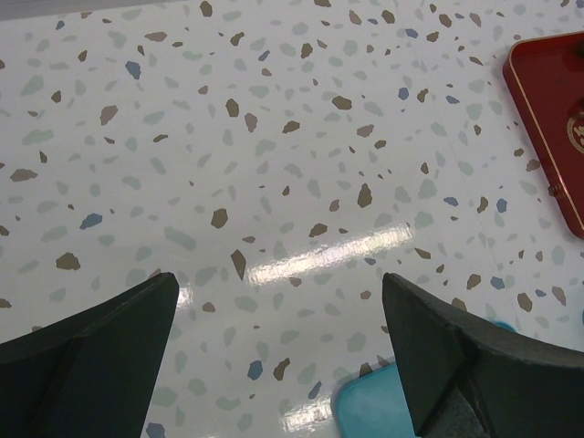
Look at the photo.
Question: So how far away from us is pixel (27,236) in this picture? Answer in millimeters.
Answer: 296

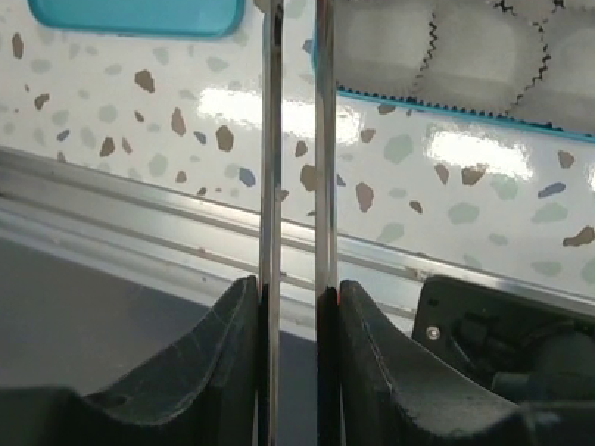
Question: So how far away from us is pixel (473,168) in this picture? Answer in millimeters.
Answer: 357

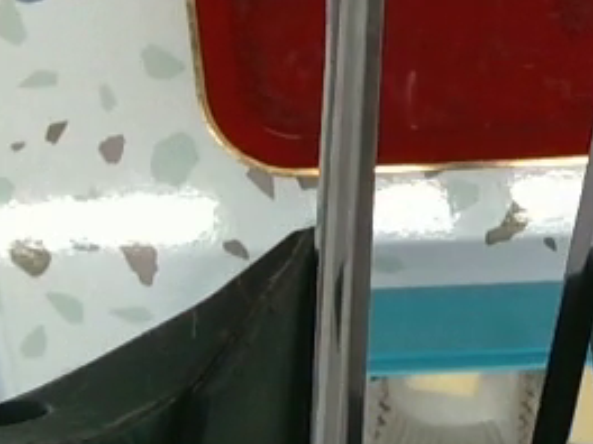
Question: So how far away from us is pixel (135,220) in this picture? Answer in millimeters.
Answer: 339

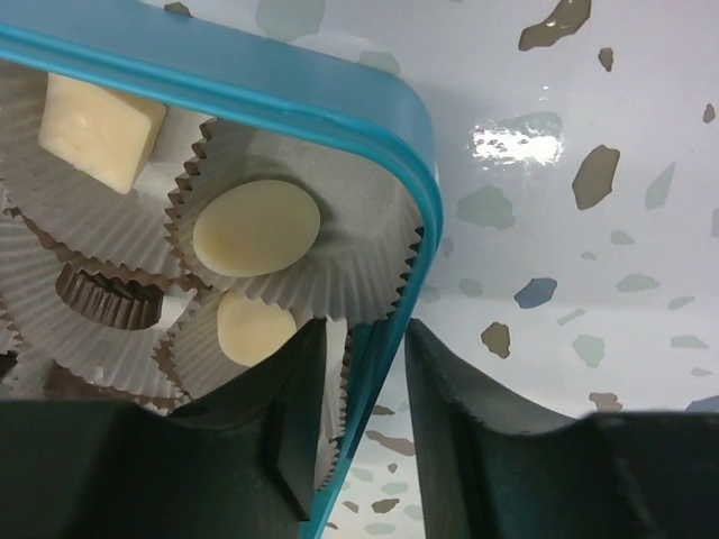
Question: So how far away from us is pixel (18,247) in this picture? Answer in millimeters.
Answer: 143

